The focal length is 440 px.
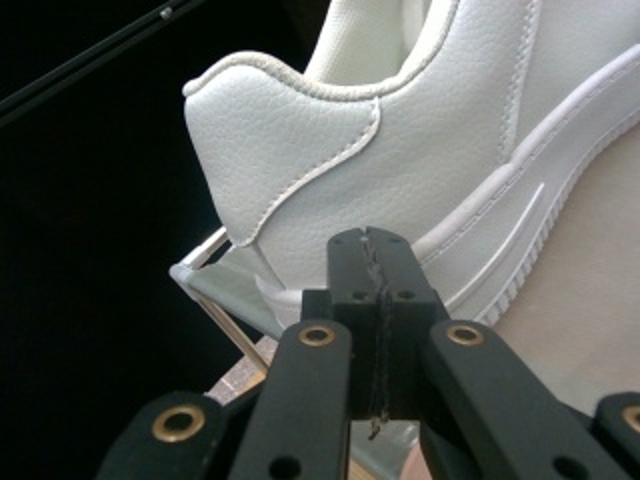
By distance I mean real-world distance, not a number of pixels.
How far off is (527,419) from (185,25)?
117.3cm

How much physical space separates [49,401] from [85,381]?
0.087 m

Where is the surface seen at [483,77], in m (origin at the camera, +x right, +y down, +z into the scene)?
(0.043, -0.043, 0.114)

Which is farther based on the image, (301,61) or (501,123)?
(301,61)

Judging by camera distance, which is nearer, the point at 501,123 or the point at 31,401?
the point at 501,123

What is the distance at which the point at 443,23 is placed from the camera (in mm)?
110

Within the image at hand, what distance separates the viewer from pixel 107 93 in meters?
0.978

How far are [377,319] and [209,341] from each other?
1285 millimetres

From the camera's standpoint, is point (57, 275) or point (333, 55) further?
point (57, 275)

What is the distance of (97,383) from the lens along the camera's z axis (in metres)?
1.133

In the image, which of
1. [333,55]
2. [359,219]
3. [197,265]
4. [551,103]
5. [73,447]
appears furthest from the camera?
[73,447]

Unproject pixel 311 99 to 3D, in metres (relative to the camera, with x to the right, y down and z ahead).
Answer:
(-0.002, -0.029, 0.088)

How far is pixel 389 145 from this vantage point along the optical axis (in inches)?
4.53

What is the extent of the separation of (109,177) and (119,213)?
0.091m

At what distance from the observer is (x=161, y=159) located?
3.586 ft

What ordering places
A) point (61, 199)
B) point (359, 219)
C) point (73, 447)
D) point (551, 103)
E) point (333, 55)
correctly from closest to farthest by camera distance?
point (359, 219) < point (551, 103) < point (333, 55) < point (61, 199) < point (73, 447)

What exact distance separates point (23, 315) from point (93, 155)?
0.406 metres

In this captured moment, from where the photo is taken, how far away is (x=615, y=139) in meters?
0.181

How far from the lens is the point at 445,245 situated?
120 millimetres

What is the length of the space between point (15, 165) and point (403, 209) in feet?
3.477

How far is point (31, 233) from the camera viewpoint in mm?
987

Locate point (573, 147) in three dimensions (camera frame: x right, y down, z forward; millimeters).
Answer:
(86, -32, 145)

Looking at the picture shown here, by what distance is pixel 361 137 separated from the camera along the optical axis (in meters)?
0.098
